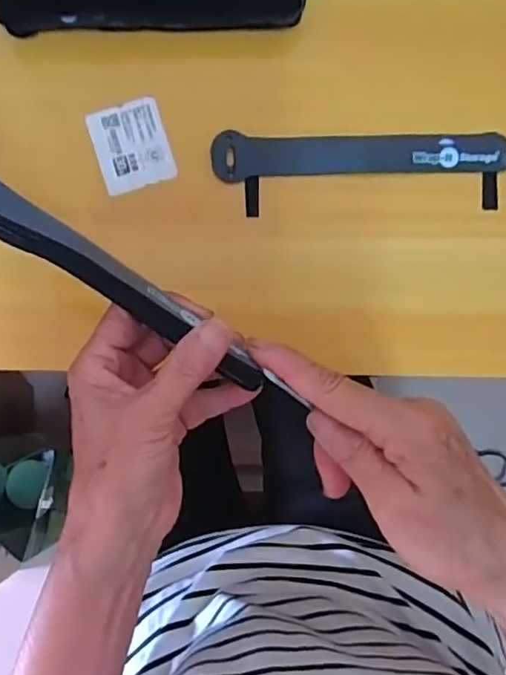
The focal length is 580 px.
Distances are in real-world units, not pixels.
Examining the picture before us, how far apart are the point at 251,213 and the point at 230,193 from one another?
0.065ft

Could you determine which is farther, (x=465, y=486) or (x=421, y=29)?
(x=421, y=29)

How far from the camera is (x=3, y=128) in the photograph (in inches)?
15.56

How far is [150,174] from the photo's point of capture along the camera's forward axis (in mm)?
402

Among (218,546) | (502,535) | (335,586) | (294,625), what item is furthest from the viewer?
(218,546)

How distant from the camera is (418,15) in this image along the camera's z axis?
0.460m

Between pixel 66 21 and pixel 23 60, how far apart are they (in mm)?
40

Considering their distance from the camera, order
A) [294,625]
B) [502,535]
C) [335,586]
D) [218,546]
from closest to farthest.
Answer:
1. [502,535]
2. [294,625]
3. [335,586]
4. [218,546]

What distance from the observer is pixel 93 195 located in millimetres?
392

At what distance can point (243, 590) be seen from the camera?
1.211ft

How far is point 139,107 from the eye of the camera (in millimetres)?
410

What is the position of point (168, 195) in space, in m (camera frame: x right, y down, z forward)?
(-0.058, -0.095, 0.400)

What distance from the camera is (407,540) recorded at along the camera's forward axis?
238 millimetres

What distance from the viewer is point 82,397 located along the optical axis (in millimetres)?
265

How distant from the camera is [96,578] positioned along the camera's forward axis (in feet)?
0.806

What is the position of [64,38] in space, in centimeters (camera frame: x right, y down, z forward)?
(-13.2, -20.7, 41.7)

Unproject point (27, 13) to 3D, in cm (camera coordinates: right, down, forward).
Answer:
(-15.5, -21.9, 40.8)

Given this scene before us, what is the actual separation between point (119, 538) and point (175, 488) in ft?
0.129

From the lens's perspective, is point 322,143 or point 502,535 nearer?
point 502,535

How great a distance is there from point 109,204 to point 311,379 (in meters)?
0.209

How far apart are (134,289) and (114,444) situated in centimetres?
7.0
